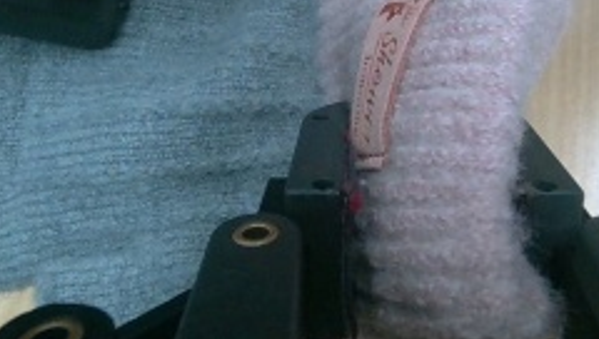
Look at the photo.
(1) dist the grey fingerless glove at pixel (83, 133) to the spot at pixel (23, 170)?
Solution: 1.4 centimetres
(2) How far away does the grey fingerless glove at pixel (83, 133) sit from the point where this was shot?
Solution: 12.4 centimetres
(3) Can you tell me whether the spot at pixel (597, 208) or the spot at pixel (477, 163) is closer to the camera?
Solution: The spot at pixel (477, 163)
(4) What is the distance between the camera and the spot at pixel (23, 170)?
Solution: 12.2 centimetres
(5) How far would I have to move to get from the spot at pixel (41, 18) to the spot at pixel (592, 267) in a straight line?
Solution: 12.0 centimetres
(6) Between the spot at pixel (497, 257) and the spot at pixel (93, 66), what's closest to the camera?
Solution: The spot at pixel (497, 257)
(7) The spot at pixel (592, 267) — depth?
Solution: 6.5 centimetres
